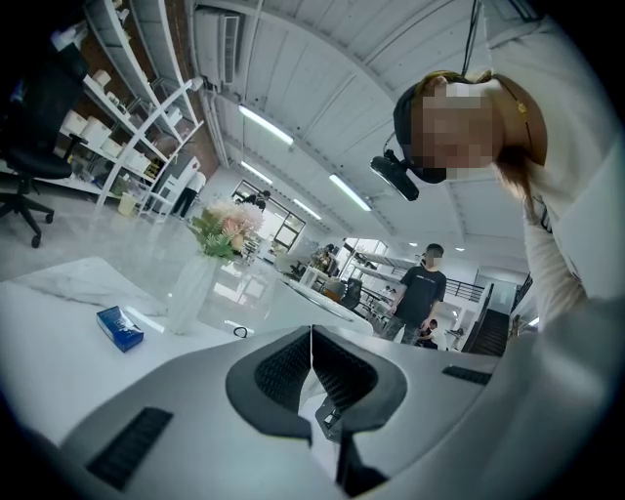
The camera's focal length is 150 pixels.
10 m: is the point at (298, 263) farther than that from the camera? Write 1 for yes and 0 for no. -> 0
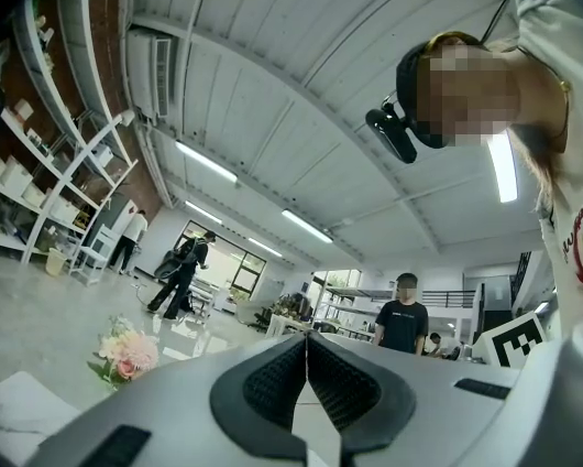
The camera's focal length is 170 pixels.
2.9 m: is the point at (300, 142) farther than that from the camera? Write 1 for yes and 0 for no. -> 0
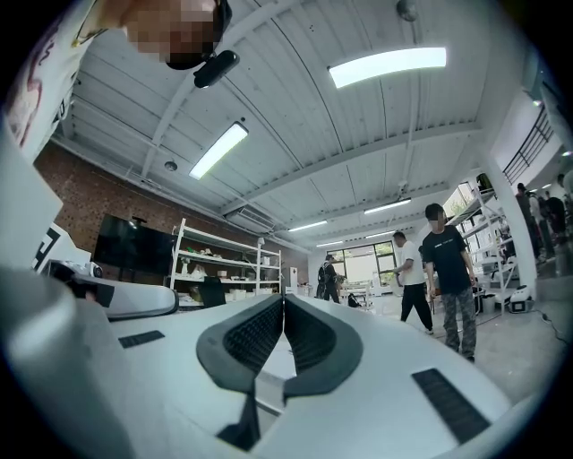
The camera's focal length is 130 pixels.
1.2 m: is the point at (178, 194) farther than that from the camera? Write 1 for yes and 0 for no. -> 1
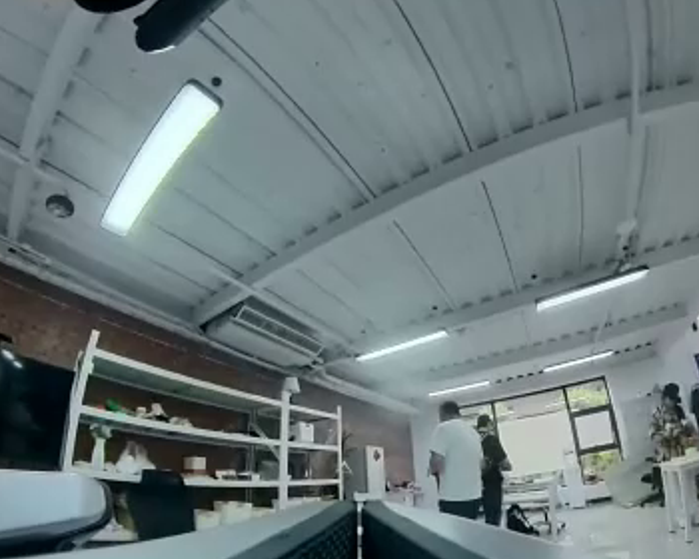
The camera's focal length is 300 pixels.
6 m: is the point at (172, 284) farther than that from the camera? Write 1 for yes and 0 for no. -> 0
